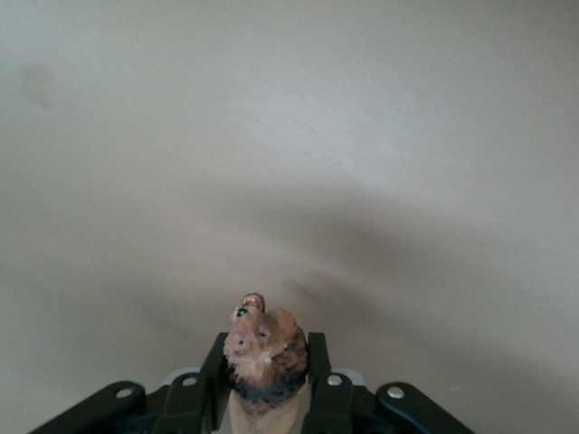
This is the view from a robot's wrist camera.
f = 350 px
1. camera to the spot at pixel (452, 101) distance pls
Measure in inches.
9.3
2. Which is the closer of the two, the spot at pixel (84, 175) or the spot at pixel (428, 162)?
spot at pixel (428, 162)
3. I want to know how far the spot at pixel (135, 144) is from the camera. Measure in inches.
10.8
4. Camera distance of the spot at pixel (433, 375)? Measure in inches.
10.5
